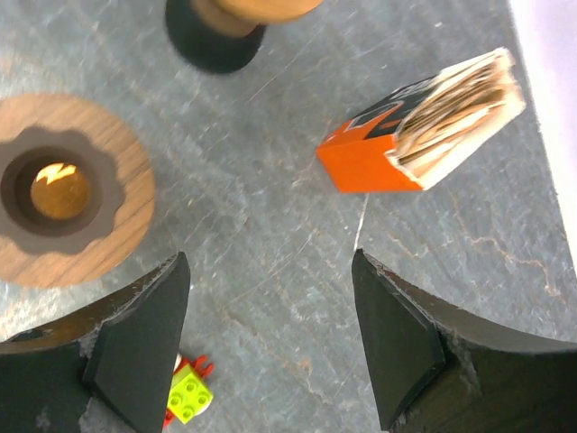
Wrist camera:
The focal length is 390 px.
If the gripper moves 0.071 meters in the direction it points, is it still short of the orange box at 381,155, or not?
(A) No
(B) Yes
-> (B) Yes
The round wooden collar at 44,180 - right of the hand or not?
(A) No
(B) Yes
-> (A) No
Could you work out how far sideways the hand has to go to line up with the orange box?
(A) left by 0.085 meters
(B) right by 0.085 meters
-> (B) right by 0.085 meters
How much further along its pointing direction must the tool tip go to reach the level of the round wooden collar at 44,180?
(A) 0.068 meters
(B) 0.133 meters
(C) 0.258 meters
(D) 0.502 meters
-> (A) 0.068 meters
